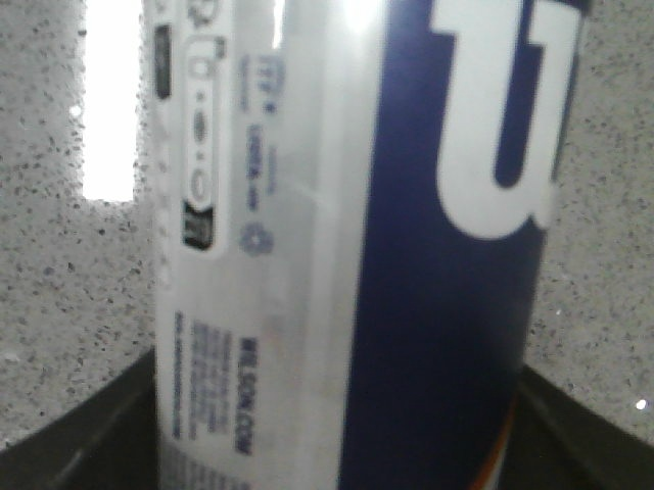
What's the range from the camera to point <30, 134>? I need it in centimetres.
Depth: 17cm.
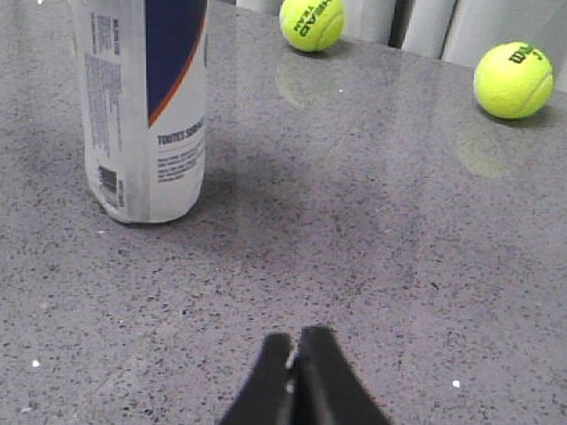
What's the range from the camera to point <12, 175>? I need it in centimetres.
Depth: 45cm.
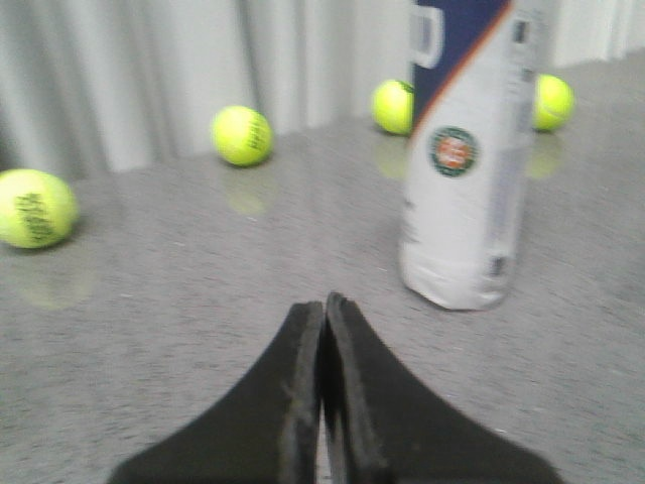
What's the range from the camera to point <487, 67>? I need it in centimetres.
Depth: 25cm.
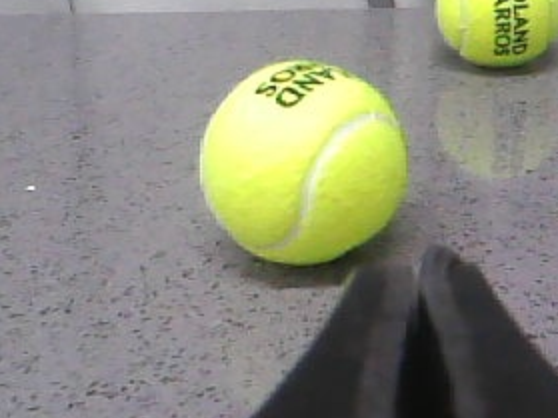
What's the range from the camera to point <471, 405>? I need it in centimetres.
Depth: 8cm.
